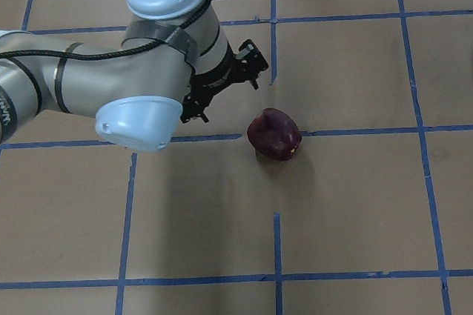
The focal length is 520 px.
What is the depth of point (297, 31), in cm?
96.8
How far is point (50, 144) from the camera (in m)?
0.903
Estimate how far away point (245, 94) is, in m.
0.919
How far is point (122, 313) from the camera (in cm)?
77.4
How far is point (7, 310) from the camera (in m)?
0.788
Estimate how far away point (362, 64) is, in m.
0.936
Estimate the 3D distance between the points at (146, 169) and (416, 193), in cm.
44.4
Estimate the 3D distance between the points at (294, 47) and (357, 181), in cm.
28.3
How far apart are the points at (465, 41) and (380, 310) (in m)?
0.505
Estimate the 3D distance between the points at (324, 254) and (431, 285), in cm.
16.4
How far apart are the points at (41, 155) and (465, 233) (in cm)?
71.4
